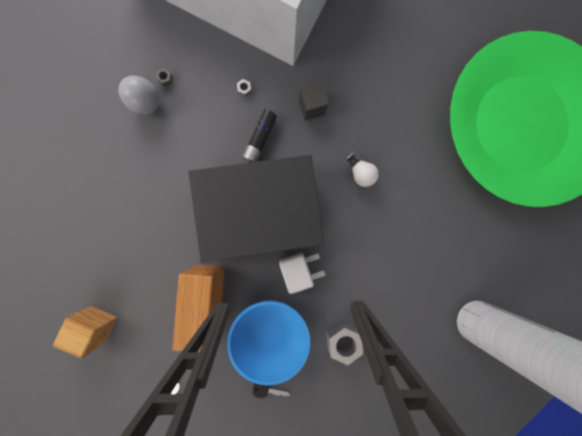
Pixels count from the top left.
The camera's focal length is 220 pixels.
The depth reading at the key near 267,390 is 0.276m.
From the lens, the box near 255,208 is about 0.228m away.
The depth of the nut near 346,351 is 0.274m.
